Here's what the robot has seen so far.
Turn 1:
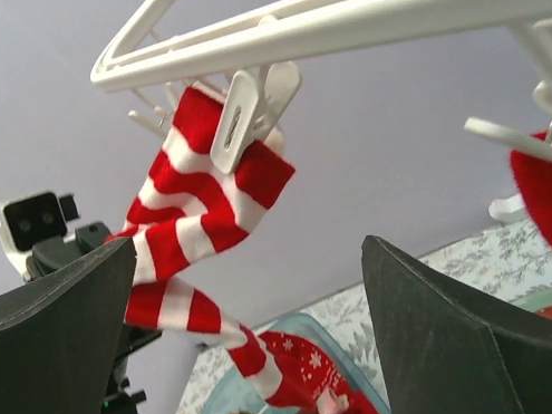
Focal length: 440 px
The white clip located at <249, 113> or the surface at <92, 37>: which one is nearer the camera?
white clip located at <249, 113>
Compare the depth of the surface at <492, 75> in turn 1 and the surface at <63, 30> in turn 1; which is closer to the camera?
surface at <492, 75> in turn 1
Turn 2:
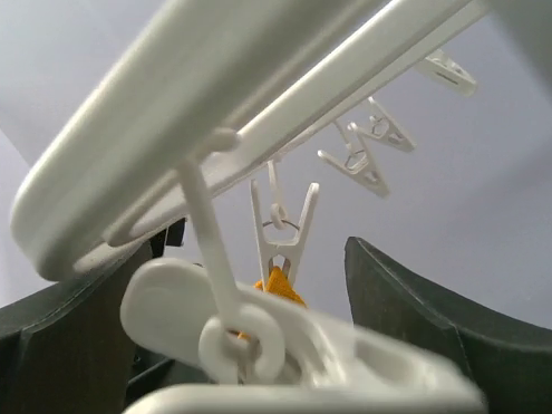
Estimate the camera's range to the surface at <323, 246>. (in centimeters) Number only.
64.3
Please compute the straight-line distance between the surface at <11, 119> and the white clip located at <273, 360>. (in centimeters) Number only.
96.2
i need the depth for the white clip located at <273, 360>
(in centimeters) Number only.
8.2
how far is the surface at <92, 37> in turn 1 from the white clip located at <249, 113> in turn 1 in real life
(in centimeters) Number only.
55.0
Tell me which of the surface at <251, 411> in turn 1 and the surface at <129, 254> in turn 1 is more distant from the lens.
surface at <251, 411> in turn 1
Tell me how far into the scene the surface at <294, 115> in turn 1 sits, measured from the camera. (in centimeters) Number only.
62.3
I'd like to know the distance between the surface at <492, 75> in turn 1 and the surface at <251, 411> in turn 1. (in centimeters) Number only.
59.6
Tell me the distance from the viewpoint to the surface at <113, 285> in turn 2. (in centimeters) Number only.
10.6
